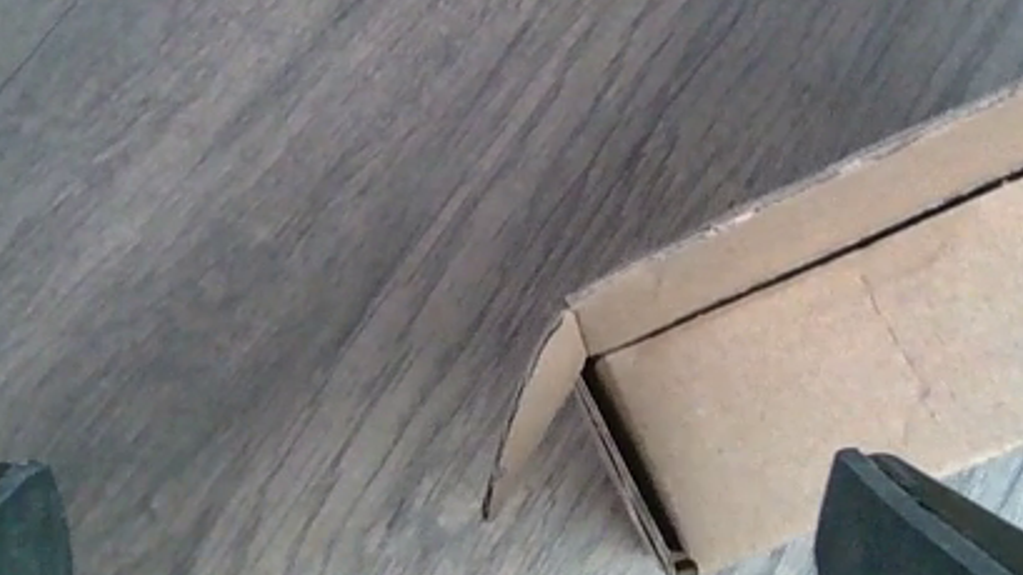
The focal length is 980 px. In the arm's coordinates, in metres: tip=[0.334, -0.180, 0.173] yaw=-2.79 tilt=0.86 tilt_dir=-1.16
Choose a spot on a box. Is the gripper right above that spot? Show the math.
Box: pixel (1009, 271)
Spot straight below the gripper: (490, 571)
Gap right in the image ≈ 0.072 m
Gap up in the image ≈ 0.032 m
Image right, in the arm's axes = (cos(yaw), sin(yaw)) = (cos(-2.79), sin(-2.79)) = (-0.939, -0.344)
Image up, in the arm's axes = (-sin(yaw), cos(yaw)) = (0.344, -0.939)
Move = gap right * image right + gap up * image up = 0.072 * (-0.939, -0.344) + 0.032 * (0.344, -0.939) = (-0.057, -0.055) m
Goal = tip + move = (0.334, -0.180) + (-0.057, -0.055) = (0.277, -0.235) m
Length of the move = sqrt((-0.057)^2 + (-0.055)^2) = 0.079 m
Lined up (within 0.02 m)? 0.079 >= 0.02, so no
